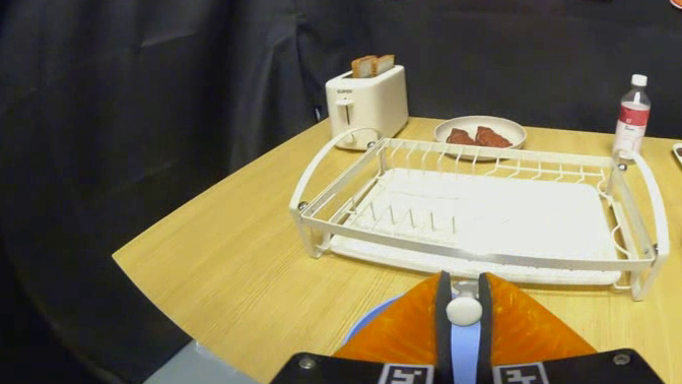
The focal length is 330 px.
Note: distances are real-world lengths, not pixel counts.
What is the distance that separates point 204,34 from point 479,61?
0.77 metres

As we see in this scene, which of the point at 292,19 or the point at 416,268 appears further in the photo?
the point at 292,19

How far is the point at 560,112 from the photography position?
26.64 inches

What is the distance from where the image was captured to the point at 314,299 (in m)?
0.36

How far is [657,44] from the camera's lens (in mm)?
422

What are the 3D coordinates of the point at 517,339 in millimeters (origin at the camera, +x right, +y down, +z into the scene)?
(50, 58, 87)

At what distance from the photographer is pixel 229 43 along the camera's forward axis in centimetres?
84.5

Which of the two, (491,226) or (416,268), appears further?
(491,226)

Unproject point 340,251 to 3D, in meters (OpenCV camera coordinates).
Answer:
(-0.004, 0.084, 0.413)

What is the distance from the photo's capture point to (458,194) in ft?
1.61

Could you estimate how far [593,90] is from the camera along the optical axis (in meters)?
0.59

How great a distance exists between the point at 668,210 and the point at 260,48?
1090 millimetres

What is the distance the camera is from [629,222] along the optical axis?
29.8 cm

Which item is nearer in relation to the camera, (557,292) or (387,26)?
(557,292)

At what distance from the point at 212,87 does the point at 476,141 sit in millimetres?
737

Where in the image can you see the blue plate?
[372,318]

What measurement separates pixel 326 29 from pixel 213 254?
0.83 m

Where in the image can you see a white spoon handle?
(464,312)

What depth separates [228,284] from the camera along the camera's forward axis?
403mm
